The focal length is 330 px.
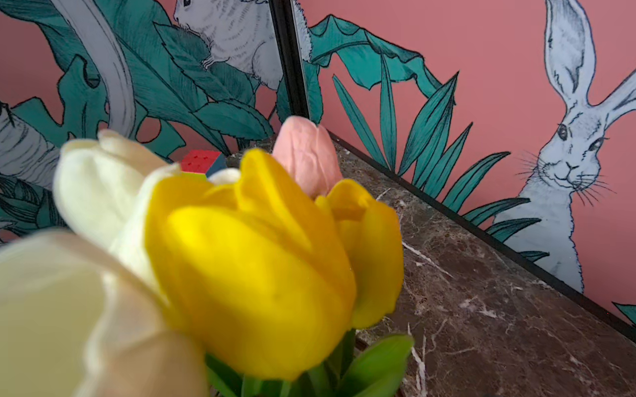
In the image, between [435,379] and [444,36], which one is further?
[444,36]

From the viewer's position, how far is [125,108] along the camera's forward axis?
590mm

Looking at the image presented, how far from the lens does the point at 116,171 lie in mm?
103

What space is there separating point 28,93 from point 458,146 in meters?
0.59

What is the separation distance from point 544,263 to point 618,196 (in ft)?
0.46

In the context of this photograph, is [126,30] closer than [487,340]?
No

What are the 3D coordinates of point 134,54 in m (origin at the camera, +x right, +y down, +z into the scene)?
(-0.271, -0.201, 0.565)

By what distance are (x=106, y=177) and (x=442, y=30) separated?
16.61 inches

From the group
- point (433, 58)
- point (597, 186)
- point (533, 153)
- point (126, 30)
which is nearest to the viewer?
point (597, 186)

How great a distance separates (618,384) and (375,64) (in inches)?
19.61

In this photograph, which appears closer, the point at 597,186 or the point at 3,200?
the point at 597,186

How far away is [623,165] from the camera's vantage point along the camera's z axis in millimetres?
299

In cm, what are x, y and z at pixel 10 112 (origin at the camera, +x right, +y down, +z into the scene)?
(-40.2, -10.3, 51.7)

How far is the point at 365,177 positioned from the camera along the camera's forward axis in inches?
22.76

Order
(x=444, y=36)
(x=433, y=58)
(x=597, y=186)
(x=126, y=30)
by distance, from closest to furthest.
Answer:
(x=597, y=186) < (x=444, y=36) < (x=433, y=58) < (x=126, y=30)

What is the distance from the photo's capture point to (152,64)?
58.4cm

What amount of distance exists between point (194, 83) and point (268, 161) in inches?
24.82

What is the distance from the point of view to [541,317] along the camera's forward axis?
35.6 centimetres

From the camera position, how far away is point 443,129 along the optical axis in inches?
18.65

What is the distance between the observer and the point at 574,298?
369mm

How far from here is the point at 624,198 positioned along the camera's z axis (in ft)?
1.02

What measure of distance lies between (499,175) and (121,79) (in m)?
0.58

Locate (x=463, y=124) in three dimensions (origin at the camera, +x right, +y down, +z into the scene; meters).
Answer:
(0.203, -0.095, 0.441)
